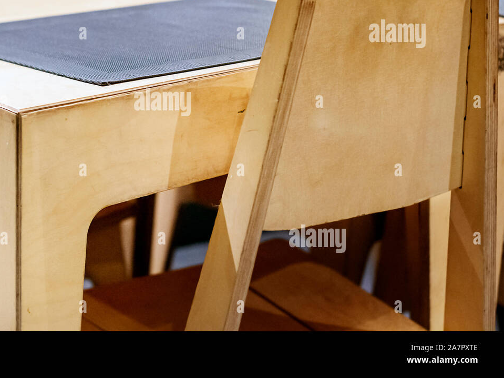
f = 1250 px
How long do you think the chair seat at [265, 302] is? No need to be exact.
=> 0.4 m
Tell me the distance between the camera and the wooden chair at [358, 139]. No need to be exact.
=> 1.4 m
